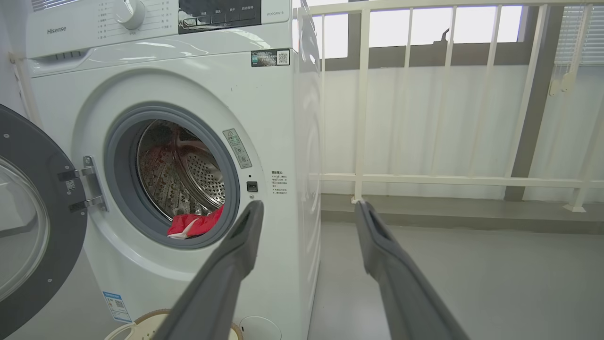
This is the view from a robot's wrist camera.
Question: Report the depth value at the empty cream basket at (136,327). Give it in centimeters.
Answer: About 52.3 centimeters.

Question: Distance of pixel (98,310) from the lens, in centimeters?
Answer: About 73.2 centimeters.

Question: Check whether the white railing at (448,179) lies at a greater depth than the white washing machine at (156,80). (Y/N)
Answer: Y.

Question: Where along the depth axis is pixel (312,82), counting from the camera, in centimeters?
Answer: About 58.5 centimeters.

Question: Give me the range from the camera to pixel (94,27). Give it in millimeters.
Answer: About 419 millimeters.

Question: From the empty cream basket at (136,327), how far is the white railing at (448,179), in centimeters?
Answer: About 139.2 centimeters.

